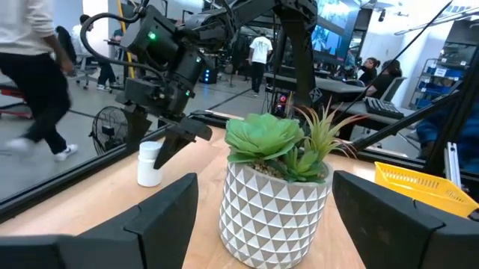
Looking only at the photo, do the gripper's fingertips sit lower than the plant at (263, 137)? yes
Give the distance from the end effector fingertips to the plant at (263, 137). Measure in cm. approx. 16.3 centimeters
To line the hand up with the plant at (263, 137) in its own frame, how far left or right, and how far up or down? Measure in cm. 1.4 centimeters to the right, 3.7 centimeters down
